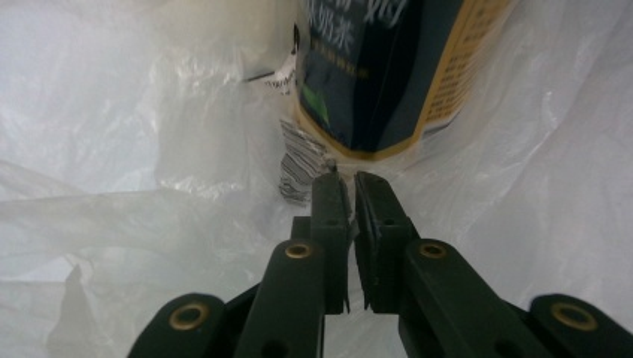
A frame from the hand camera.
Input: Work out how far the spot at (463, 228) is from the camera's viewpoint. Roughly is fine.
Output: 14 centimeters
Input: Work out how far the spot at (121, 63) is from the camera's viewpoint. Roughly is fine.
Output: 15 centimeters
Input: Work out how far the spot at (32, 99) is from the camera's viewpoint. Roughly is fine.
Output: 15 centimeters
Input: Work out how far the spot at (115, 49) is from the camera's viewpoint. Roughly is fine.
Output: 15 centimeters
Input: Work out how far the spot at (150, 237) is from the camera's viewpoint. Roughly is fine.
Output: 14 centimeters
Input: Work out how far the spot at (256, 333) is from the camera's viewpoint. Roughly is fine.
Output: 5 centimeters
